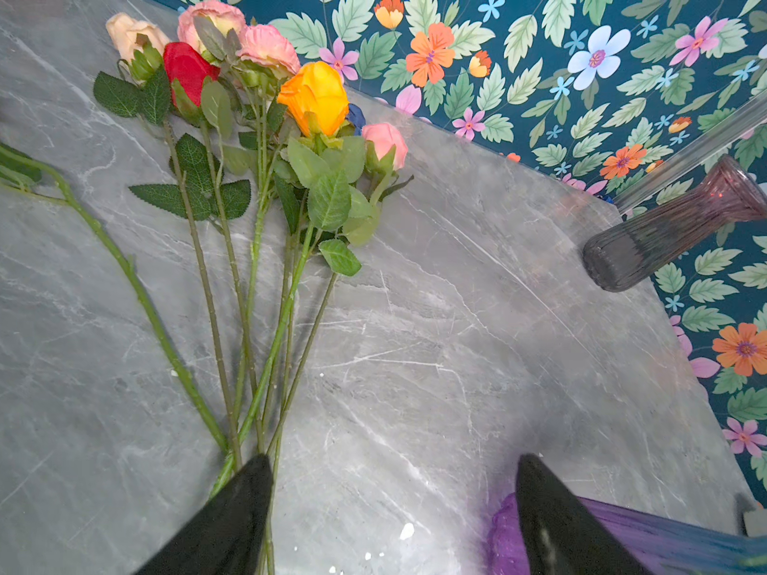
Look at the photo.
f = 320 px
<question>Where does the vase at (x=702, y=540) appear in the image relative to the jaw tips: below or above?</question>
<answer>The vase at (x=702, y=540) appears below the jaw tips in the image.</answer>
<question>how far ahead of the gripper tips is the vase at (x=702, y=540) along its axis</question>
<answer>The vase at (x=702, y=540) is 4.2cm ahead.</answer>
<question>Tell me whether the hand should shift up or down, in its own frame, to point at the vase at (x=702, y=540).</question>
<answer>For pointing at the vase at (x=702, y=540), the required vertical shift in the gripper's own frame is down.</answer>
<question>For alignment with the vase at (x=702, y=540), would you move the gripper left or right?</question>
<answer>Easy: right.</answer>
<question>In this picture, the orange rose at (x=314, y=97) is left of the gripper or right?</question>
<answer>Pretty sure it's left.</answer>
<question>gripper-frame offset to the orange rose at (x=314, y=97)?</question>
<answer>It's 7.3cm left, 10.5cm up and 28.2cm forward in the gripper's frame.</answer>
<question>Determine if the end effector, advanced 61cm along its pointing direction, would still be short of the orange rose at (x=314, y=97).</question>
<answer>no</answer>
